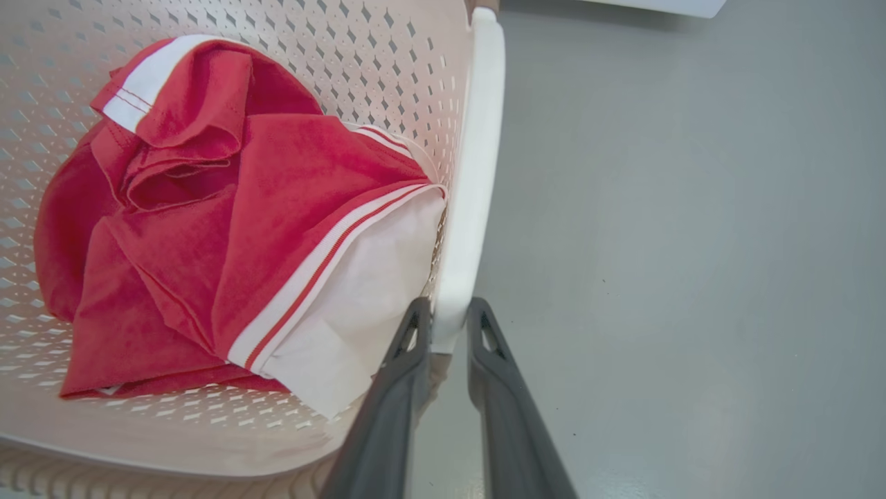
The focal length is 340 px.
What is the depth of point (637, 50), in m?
0.260
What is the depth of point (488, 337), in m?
0.085
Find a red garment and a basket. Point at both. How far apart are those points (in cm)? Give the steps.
Red garment: at (210, 186), depth: about 17.7 cm
Basket: at (398, 64), depth: about 18.0 cm
Offset in the image plane: about 11.7 cm
Depth offset = 18.0 - 17.7 = 0.3 cm
Distance = sqrt(offset in the image plane^2 + depth offset^2) = sqrt(11.7^2 + 0.3^2) = 11.7 cm
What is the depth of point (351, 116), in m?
0.224
